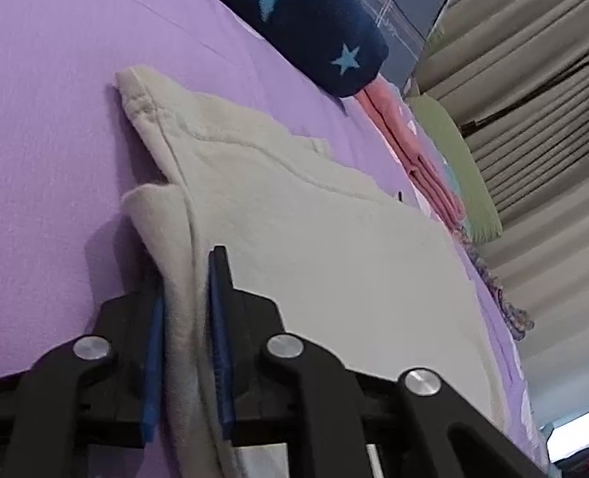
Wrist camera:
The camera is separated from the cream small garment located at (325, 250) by 20 cm.
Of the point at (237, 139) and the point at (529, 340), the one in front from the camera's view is the point at (237, 139).
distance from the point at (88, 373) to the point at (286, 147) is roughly 16 cm
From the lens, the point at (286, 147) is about 21 cm away.
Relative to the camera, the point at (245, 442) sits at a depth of 8 cm.
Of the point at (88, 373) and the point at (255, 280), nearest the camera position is the point at (88, 373).
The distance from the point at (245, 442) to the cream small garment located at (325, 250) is 13 cm.
